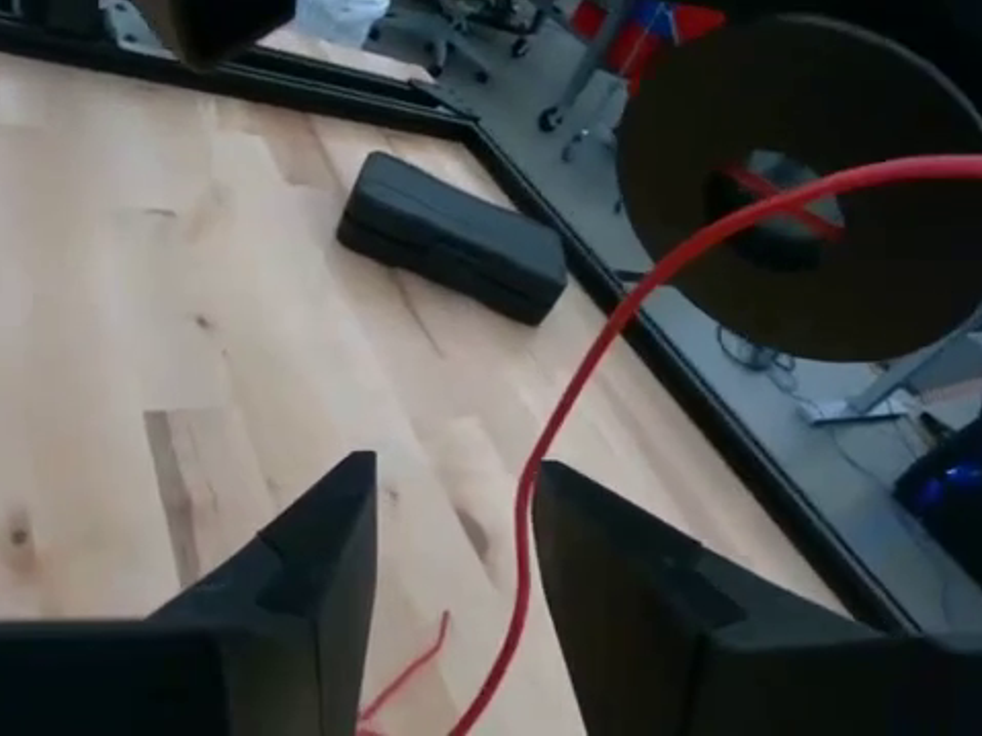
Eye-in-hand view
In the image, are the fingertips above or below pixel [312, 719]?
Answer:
In the image, the fingertips are above pixel [312, 719].
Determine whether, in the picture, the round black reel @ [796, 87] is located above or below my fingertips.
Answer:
In the picture, the round black reel @ [796, 87] is above the fingertips.
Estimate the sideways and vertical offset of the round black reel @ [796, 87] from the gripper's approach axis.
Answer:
The in-plane displacement from the gripper axis to the round black reel @ [796, 87] amounts to 2.0 in right and 2.4 in up.
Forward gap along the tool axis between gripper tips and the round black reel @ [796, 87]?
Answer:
Along the tool axis, the round black reel @ [796, 87] sits beyond the tool tip by 0.6 in.
